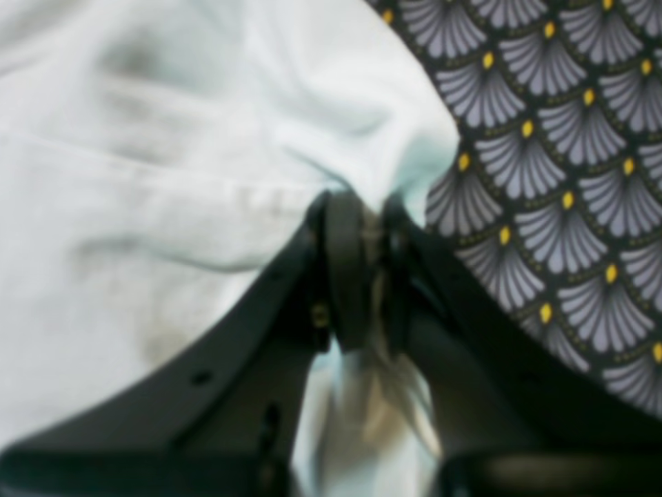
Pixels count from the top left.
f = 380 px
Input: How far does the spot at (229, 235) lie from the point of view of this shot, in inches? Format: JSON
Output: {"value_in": 4.6}
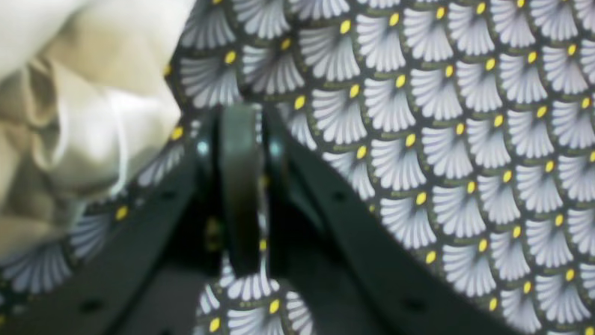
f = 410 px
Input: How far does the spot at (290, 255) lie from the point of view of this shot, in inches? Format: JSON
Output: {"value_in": 3.8}
